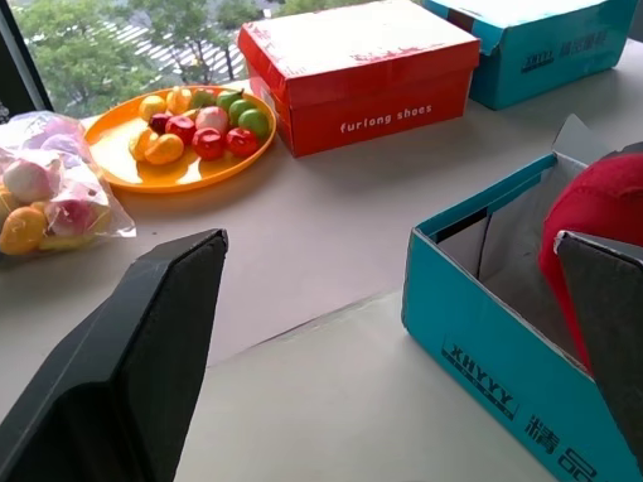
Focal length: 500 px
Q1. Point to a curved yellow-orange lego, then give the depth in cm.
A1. I don't see the curved yellow-orange lego anywhere in the frame.

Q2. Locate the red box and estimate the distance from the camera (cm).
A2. (364,71), 45.8cm

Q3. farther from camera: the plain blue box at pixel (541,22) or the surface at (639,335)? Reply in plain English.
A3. That's the plain blue box at pixel (541,22).

